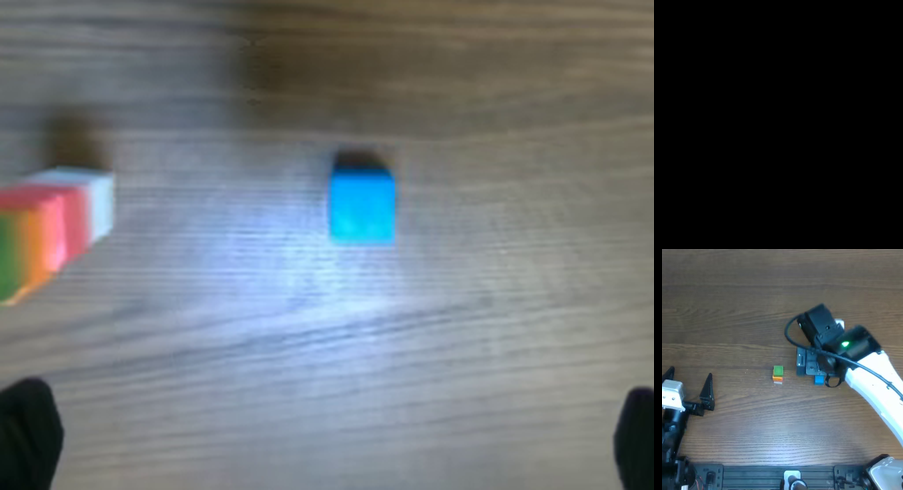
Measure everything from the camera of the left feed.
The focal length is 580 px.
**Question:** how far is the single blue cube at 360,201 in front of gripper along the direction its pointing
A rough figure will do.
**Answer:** 14 cm.

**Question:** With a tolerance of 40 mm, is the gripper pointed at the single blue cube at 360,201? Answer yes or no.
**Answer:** Yes.

